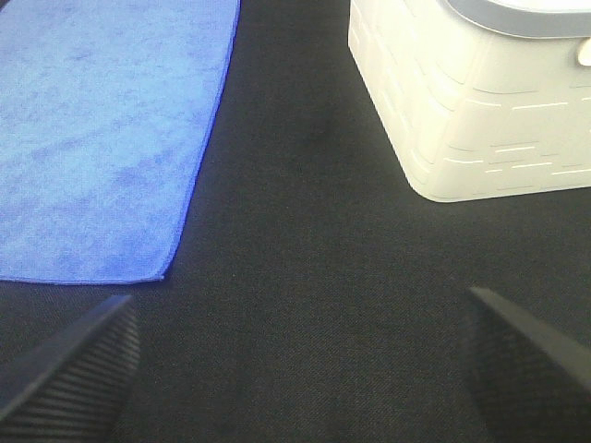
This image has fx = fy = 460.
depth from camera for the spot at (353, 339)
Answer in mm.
Approximately 338 mm.
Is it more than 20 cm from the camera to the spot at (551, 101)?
Yes.
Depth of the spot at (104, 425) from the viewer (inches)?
It's about 3.9 in away.
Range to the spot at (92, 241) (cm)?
Approximately 39.7 cm.
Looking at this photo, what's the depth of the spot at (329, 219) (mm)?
I'd estimate 411 mm.
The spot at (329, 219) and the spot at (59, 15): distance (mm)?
Just about 509 mm.
